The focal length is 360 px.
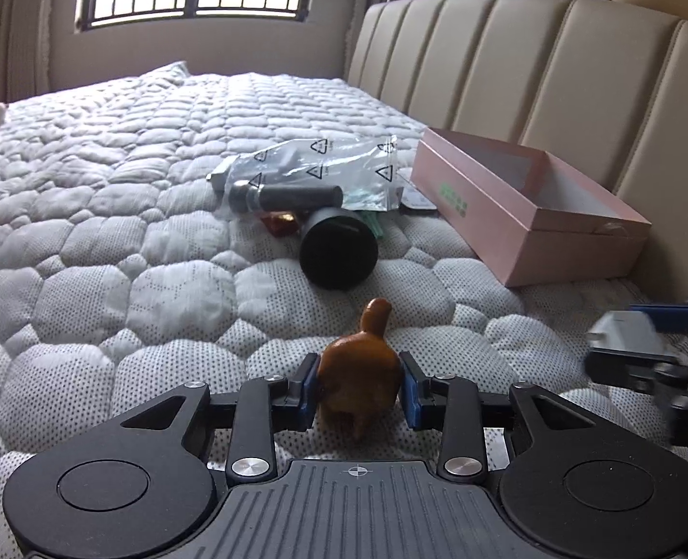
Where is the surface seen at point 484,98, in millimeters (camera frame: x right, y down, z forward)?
(244, -318, 545)

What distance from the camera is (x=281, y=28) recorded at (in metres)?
1.70

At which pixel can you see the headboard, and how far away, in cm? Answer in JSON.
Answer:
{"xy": [548, 62], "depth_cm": 40.1}

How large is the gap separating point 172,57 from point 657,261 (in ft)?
7.42

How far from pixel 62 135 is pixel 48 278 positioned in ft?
1.39

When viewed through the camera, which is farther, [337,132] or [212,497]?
[337,132]

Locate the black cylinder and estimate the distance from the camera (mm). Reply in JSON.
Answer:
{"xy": [338, 255], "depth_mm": 223}

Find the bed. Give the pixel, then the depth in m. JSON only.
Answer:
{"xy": [114, 226], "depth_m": 0.246}

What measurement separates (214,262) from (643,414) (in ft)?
1.03

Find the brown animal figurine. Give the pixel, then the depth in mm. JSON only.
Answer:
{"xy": [358, 374], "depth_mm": 128}

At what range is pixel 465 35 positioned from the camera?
0.57 metres

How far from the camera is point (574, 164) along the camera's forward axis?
38.9 cm

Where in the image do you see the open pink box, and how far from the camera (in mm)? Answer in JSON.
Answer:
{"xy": [528, 207], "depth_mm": 232}

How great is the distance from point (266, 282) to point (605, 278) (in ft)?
1.08

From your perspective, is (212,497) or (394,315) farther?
(394,315)

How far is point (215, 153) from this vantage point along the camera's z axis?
0.40m

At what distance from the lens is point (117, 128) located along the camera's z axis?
0.47 metres

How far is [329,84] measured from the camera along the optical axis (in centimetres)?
105.7

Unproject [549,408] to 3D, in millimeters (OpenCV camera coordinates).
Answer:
(53, 34, 79)

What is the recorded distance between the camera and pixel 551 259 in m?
0.26

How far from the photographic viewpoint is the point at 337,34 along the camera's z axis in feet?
5.89

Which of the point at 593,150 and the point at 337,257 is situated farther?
the point at 593,150
